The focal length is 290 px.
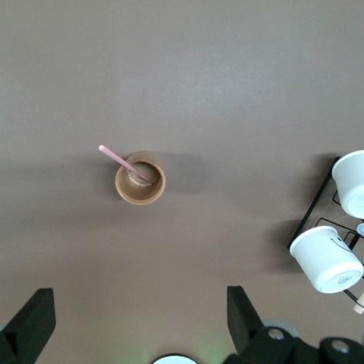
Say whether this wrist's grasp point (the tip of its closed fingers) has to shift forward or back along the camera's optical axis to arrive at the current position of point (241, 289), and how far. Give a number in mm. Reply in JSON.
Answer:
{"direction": "back", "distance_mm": 20}

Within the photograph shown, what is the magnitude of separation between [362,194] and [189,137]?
31.6 cm

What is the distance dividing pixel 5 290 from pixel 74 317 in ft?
0.557

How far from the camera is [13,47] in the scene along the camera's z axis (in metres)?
0.534

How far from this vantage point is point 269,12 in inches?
21.93

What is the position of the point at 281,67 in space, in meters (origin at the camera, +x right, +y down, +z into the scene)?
(0.192, -0.221, 0.581)

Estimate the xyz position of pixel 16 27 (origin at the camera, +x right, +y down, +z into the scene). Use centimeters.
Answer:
(-31.1, -29.0, 52.6)

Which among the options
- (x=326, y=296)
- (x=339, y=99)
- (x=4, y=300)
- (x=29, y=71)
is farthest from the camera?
(x=326, y=296)

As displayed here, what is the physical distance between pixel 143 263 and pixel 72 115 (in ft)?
1.144

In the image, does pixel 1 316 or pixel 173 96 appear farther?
pixel 1 316

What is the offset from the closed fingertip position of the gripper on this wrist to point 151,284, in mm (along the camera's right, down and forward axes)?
(-48, 174, 501)

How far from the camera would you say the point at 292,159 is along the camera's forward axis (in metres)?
0.622

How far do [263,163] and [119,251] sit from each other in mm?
360

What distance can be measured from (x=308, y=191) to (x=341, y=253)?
162mm

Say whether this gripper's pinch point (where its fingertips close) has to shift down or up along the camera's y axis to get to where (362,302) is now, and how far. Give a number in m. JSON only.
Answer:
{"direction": "down", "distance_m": 0.141}

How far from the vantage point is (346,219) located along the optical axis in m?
0.652

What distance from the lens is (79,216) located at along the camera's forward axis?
61.5 centimetres

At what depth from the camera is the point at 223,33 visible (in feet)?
1.833

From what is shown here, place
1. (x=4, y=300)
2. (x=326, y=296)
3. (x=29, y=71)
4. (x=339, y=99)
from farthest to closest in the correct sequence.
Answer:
(x=326, y=296) > (x=4, y=300) > (x=339, y=99) > (x=29, y=71)

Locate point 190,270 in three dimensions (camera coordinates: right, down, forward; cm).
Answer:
(1.7, 19.9, 66.2)

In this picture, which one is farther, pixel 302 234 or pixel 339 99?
pixel 339 99

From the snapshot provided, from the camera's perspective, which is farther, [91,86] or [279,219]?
[279,219]

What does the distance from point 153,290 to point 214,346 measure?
213mm

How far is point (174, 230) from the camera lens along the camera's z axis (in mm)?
638

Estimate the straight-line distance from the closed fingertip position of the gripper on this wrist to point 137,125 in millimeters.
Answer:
460

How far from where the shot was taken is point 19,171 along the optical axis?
1.919 feet

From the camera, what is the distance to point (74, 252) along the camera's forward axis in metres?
0.632
